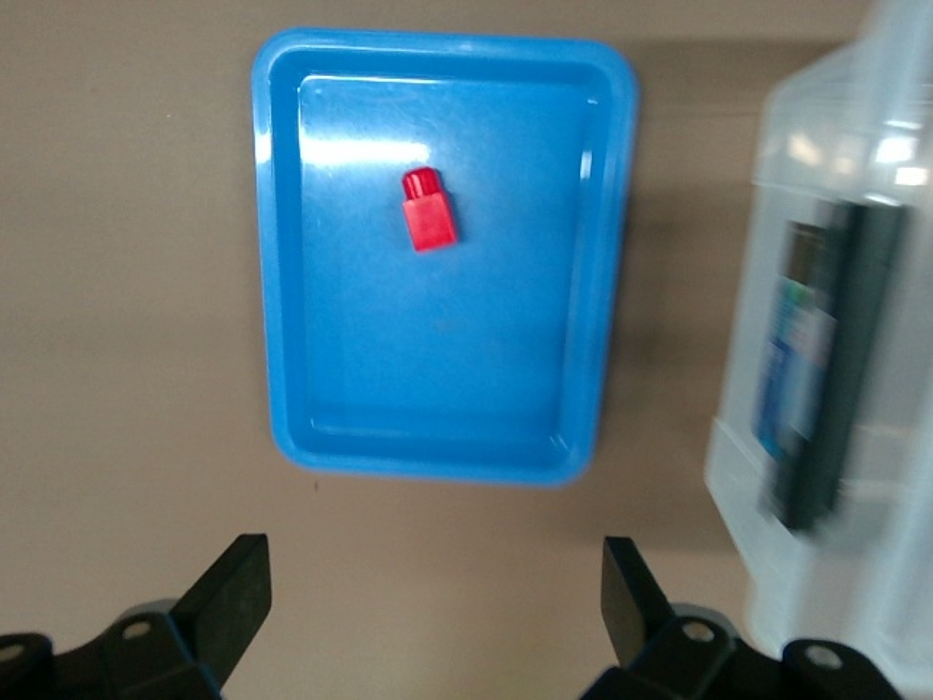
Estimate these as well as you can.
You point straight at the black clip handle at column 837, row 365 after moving 7.4 inches right and 1.9 inches up.
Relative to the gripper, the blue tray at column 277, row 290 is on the left.
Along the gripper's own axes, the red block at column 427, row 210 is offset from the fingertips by 0.8 inches left, 5.7 inches up and 10.1 inches forward.
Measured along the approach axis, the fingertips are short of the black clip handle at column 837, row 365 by 4.5 inches.
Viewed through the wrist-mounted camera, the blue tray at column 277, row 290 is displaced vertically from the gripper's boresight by 3.5 inches up.
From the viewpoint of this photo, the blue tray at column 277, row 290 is 17.1 inches away.
